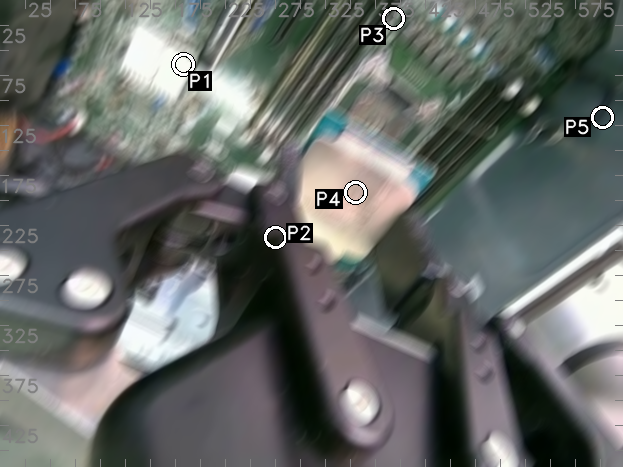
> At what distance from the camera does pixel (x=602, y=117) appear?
Pixel (x=602, y=117) sits about 26.0 cm away.
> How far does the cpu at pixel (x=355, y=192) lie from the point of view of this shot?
14.4 cm from the camera.
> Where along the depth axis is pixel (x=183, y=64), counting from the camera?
I'd say 29.9 cm.
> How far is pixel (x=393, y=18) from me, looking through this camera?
I'd say 28.5 cm.
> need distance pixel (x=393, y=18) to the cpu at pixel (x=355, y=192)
Just about 19.9 cm.
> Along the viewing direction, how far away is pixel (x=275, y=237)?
Depth: 9.1 cm.
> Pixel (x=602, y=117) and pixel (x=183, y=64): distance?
Around 28.2 cm.
